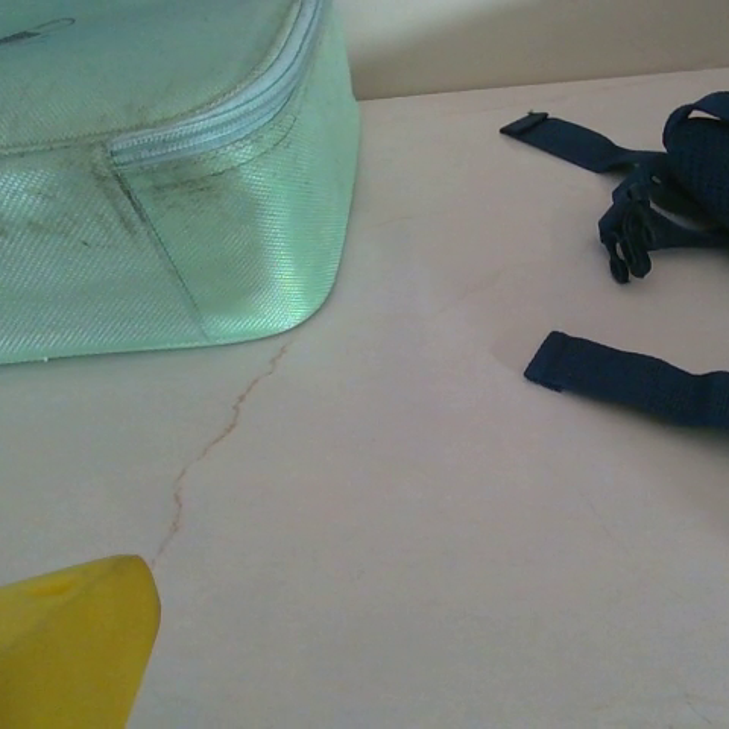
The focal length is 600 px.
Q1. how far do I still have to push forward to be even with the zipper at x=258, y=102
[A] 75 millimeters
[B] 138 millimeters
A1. [B]

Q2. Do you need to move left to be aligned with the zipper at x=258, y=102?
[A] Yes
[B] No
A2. [A]

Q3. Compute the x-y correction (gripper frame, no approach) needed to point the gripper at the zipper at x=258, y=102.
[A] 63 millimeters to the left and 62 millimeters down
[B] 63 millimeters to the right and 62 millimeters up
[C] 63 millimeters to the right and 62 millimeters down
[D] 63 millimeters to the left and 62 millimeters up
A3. [D]

